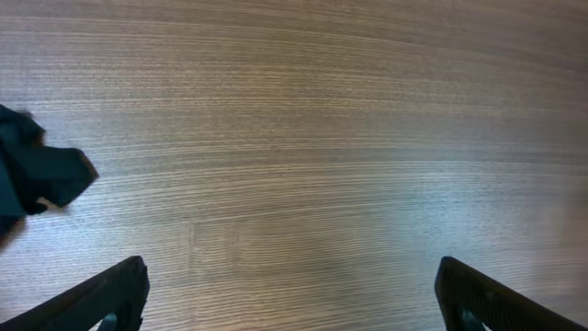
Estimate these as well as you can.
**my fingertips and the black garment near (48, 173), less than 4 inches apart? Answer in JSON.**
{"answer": false}

